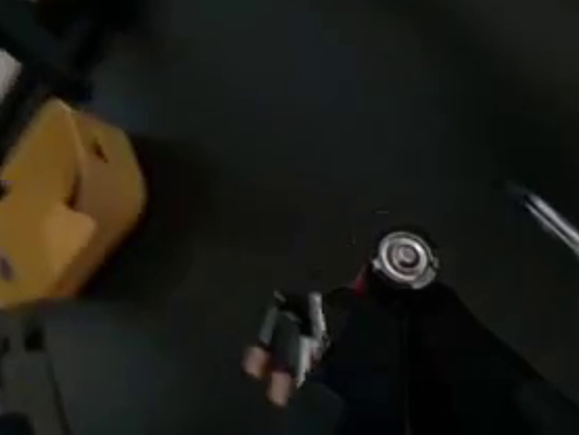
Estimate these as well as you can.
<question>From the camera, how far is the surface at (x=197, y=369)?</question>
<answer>Around 45.2cm.</answer>
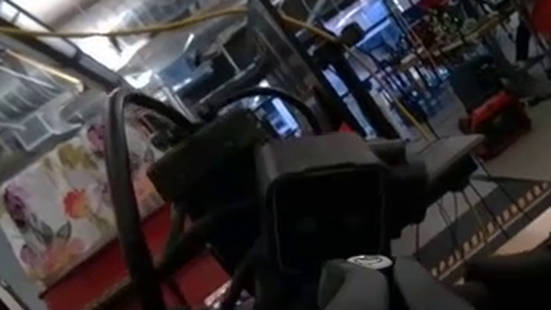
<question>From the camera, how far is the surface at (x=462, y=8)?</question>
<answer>Around 457.3cm.</answer>
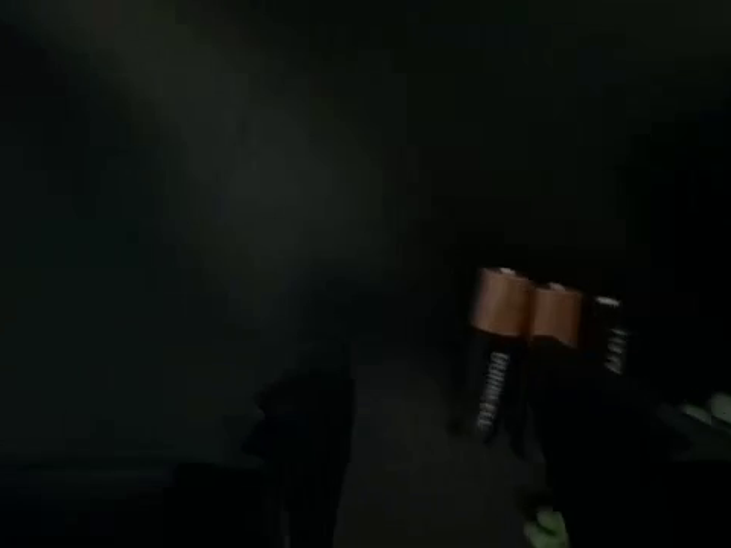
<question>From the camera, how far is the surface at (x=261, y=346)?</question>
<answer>Around 15.8cm.</answer>
